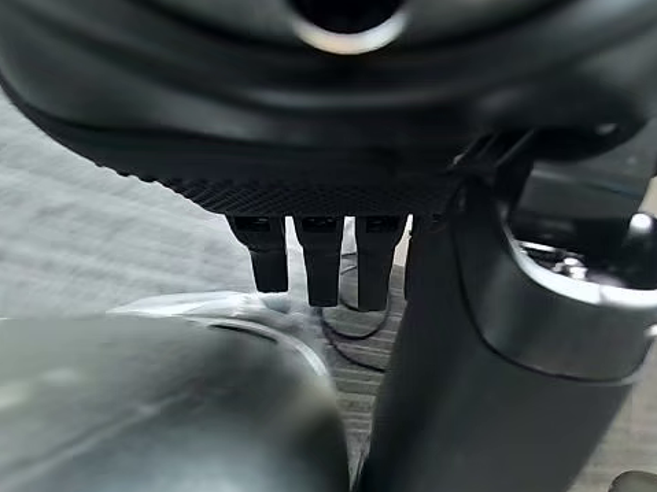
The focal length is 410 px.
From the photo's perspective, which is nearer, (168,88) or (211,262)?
(168,88)

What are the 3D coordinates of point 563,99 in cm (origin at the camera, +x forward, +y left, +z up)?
(5.0, -2.8, 1.7)

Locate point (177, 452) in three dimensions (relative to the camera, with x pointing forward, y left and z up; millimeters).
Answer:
(104, 39, -53)

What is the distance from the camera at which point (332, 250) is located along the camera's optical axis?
5.61 inches

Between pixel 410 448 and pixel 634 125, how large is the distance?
0.191 ft

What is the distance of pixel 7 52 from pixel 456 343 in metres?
0.068

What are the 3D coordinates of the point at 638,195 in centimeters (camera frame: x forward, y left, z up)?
(5.4, -4.2, 0.7)

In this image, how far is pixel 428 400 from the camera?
0.063m

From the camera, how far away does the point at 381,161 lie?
0.063 m

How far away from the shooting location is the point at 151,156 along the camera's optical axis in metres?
0.067

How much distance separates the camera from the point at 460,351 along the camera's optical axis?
57 millimetres

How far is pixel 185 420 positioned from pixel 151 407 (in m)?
0.013

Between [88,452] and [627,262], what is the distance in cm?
12.4

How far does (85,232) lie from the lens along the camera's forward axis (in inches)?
20.79

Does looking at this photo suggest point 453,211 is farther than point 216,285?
No

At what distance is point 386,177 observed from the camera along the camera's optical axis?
70mm

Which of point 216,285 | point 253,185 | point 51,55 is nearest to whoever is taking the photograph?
point 51,55

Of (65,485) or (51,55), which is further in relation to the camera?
(65,485)

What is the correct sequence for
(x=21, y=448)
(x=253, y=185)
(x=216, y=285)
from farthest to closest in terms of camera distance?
1. (x=216, y=285)
2. (x=21, y=448)
3. (x=253, y=185)

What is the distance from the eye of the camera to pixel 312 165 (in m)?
0.066

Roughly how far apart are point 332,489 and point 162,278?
1.614 ft

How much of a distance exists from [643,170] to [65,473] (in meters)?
0.130

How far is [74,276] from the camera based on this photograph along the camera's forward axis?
0.516 metres
